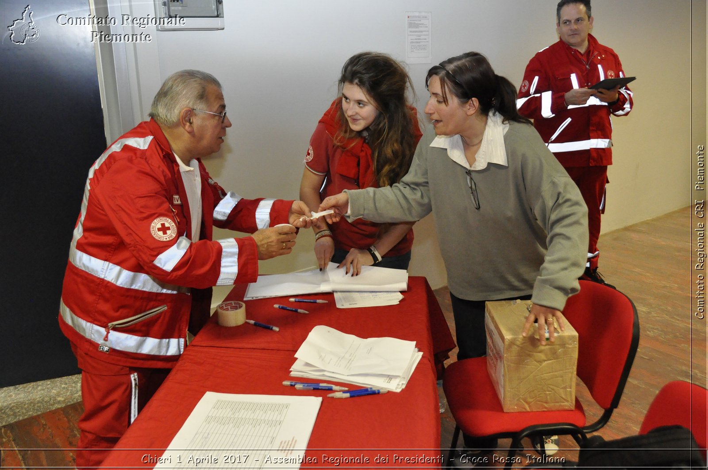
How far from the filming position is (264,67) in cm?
329

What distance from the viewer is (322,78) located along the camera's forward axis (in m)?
3.52

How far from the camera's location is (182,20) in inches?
117

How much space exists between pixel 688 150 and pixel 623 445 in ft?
20.1

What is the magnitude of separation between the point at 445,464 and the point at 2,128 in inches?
102

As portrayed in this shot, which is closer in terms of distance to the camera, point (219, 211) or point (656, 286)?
point (219, 211)

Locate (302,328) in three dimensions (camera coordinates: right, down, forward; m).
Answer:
(-0.17, 0.32, 1.83)

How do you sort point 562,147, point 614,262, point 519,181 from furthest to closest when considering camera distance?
point 614,262
point 562,147
point 519,181

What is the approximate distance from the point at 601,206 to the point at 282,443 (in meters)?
3.67

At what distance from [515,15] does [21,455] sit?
4371 millimetres

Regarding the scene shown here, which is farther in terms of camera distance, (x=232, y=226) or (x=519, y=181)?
(x=232, y=226)

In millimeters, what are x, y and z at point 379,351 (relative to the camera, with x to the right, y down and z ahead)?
(77, 357, 1641)

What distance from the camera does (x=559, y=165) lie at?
180 centimetres

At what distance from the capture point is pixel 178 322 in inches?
74.9

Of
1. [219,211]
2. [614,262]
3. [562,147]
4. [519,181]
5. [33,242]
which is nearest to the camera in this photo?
[519,181]

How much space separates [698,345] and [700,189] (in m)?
4.04

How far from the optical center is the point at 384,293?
209cm

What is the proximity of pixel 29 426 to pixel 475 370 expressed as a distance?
2304mm

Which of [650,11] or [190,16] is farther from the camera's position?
[650,11]

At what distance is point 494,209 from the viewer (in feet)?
6.38

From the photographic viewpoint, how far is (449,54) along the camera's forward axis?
402cm

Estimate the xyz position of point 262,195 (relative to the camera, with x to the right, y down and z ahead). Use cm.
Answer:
(-60, -26, 350)

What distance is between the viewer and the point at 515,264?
2.03 metres
